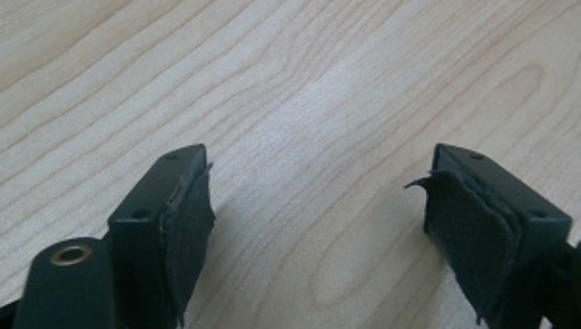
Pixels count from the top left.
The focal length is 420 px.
Q: Which is further into the scene, the spot at x=539, y=111 or the spot at x=236, y=238?
A: The spot at x=539, y=111.
Q: What's the depth of the spot at x=413, y=220 in this frame?
A: 0.111 m.
Q: The spot at x=155, y=291: less than 0.2 m from camera? Reply YES or NO.
A: YES.
